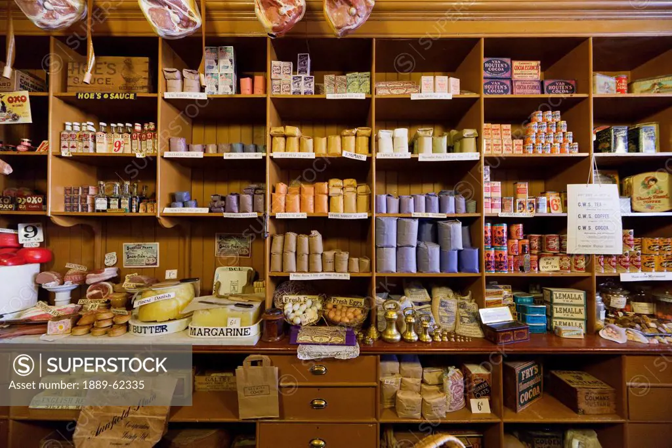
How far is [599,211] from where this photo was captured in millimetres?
1791

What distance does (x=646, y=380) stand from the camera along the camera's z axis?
5.04ft

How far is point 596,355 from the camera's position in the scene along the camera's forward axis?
5.60ft

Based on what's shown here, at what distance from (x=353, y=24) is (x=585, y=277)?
223 centimetres

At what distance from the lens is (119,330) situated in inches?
64.7

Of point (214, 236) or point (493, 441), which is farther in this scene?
point (214, 236)

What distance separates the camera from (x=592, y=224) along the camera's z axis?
5.86 feet

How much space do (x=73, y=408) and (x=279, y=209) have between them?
163cm

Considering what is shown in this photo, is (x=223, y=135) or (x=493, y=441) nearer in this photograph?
(x=493, y=441)

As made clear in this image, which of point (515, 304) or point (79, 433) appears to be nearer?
point (79, 433)

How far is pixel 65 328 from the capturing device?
164cm

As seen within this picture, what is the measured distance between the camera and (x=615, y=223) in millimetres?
1771

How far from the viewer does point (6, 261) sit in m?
1.78

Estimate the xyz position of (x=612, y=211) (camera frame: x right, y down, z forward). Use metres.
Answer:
(1.81, -0.08, 1.78)

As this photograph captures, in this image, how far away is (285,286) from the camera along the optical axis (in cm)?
192

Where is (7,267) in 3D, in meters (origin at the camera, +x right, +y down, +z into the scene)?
(-2.15, 0.28, 1.78)

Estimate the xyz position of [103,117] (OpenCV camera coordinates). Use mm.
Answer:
(-1850, -843, 2164)

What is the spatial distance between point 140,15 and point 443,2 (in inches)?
76.9

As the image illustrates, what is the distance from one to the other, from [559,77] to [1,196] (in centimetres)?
402

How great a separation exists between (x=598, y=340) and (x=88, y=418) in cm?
297

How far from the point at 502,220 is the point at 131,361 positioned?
268 cm
